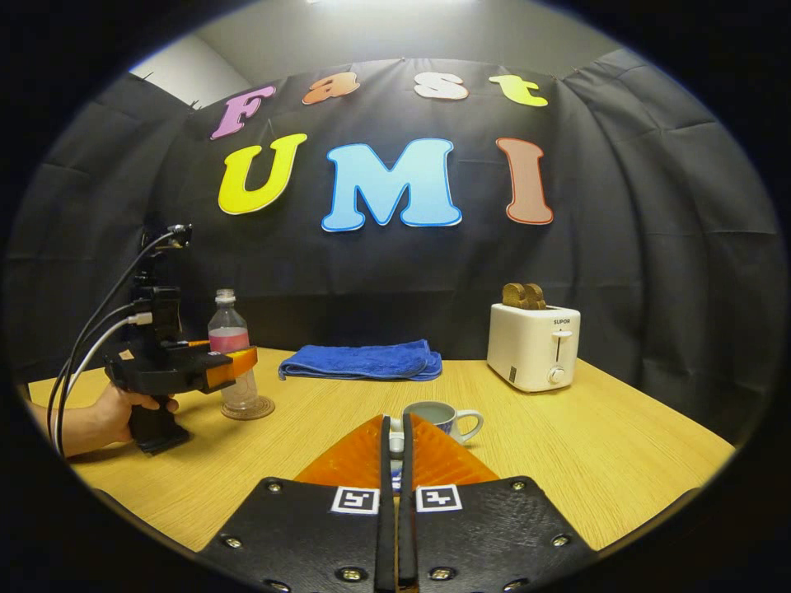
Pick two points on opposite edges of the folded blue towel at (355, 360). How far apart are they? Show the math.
Actual size ≈ 35.3 cm
Endpoints: (284, 360), (442, 360)
Apparent size = 442 - 284 = 158 px
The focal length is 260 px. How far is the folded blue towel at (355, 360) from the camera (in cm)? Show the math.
Distance from the camera = focal length * actual size / apparent size = 260 * 35.3 / 158 = 58.1 cm
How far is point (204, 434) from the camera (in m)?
0.246
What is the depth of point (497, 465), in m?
0.221
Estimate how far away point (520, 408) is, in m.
0.354
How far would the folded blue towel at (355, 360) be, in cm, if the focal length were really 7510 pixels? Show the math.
Distance from the camera = focal length * actual size / apparent size = 7510 * 35.3 / 158 = 1677.9 cm
